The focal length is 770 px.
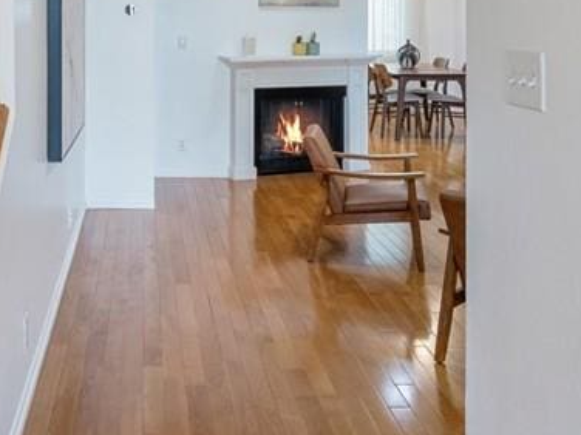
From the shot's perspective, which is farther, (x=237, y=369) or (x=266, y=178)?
(x=266, y=178)

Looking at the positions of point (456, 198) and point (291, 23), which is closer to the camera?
point (456, 198)

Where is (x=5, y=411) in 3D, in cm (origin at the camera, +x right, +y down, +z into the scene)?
(-87, 59, 232)

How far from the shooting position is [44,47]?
3.04 m

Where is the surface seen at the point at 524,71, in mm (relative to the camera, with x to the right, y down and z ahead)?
(495, -325, 1758)

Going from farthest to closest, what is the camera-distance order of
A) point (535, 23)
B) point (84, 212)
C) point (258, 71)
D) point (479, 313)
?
1. point (258, 71)
2. point (84, 212)
3. point (479, 313)
4. point (535, 23)

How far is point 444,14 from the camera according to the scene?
37.1 ft

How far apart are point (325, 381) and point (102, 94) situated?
3.09 meters

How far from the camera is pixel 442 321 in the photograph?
336cm

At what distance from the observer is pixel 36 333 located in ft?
9.84

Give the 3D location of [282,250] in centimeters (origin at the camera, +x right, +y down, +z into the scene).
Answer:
(-8, 19, 488)

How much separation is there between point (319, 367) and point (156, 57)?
4129 millimetres

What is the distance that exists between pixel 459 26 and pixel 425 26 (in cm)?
46

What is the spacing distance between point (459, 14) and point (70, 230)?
27.3 feet

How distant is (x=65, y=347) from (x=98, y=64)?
2694mm

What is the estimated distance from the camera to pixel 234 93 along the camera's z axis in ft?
22.0

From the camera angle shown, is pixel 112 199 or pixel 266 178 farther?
pixel 266 178

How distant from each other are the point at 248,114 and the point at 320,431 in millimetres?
4335

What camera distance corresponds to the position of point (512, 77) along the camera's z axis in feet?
5.97

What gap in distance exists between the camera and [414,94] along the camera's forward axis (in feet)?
33.3

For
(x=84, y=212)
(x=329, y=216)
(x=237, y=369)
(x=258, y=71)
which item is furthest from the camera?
(x=258, y=71)

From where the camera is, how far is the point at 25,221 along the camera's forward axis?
107 inches

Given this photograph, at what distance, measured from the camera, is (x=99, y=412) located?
2733mm
